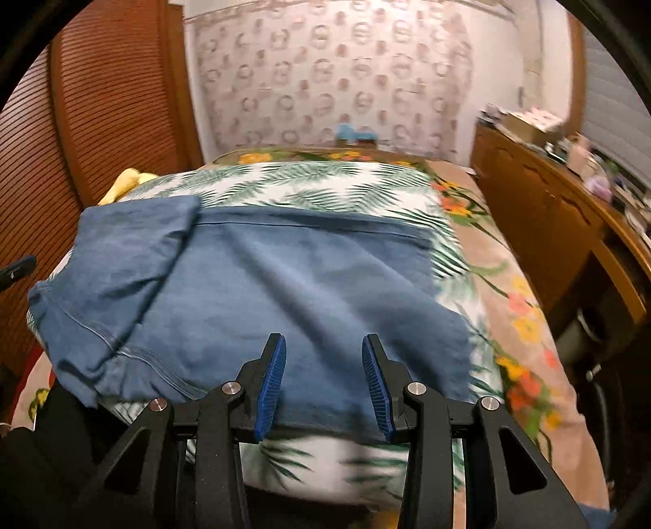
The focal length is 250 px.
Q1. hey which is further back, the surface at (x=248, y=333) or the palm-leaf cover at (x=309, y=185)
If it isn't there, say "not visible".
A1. the palm-leaf cover at (x=309, y=185)

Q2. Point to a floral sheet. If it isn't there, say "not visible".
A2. (x=525, y=326)

